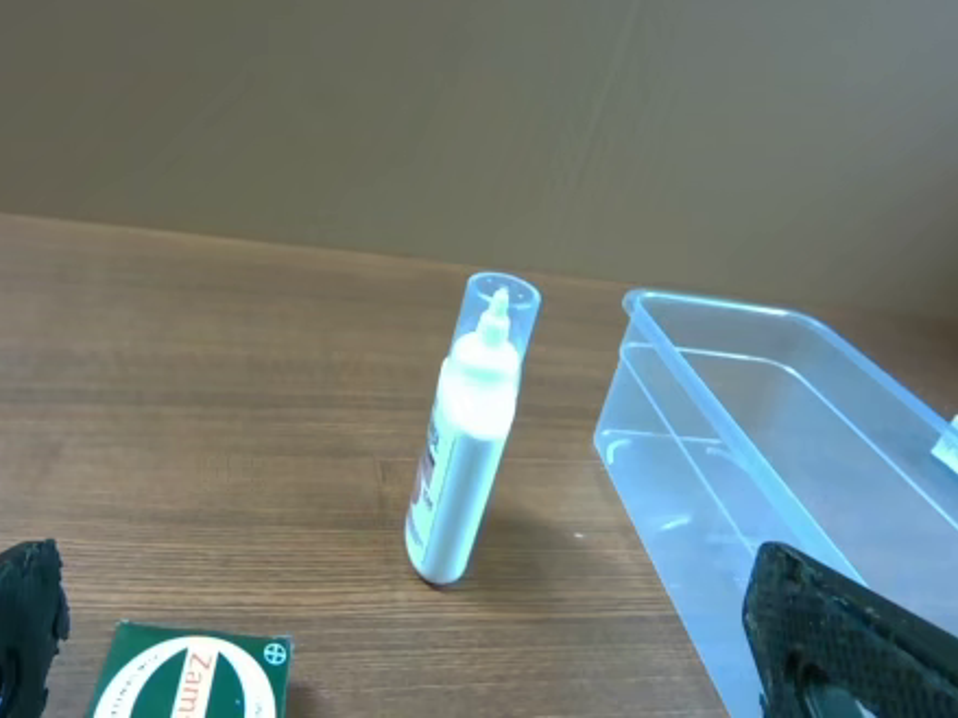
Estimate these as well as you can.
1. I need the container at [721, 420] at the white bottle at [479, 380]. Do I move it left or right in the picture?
left
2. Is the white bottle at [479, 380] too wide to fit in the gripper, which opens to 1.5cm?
yes
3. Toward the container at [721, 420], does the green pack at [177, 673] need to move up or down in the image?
up
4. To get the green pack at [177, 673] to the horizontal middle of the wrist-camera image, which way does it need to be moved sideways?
right
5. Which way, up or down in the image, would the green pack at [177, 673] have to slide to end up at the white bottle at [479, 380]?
up
